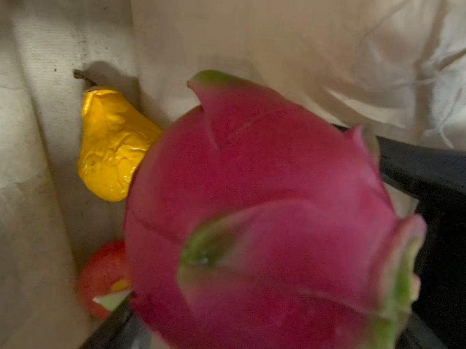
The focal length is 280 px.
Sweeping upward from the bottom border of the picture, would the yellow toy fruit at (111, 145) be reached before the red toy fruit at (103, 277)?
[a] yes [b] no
b
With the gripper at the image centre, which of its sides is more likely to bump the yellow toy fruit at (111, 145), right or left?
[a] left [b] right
a
